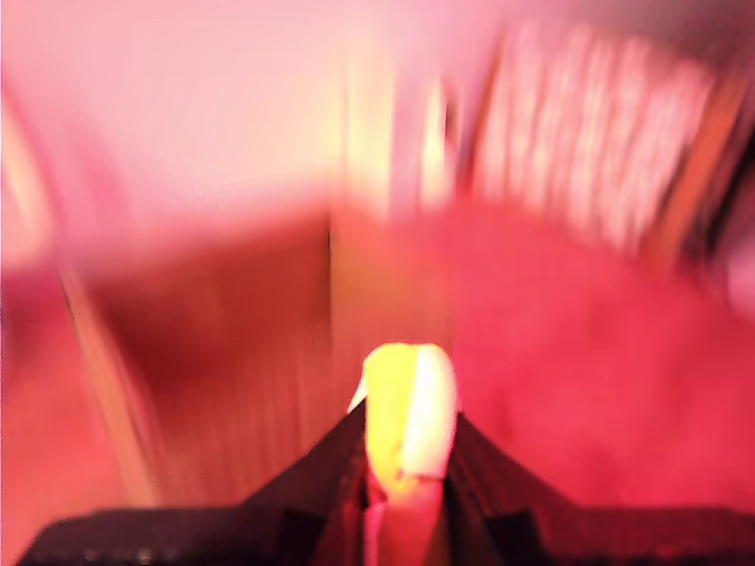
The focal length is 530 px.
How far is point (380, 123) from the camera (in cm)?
65.9
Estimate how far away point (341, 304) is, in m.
0.337
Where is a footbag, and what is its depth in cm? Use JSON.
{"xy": [407, 413], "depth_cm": 8.9}
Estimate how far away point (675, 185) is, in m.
0.653
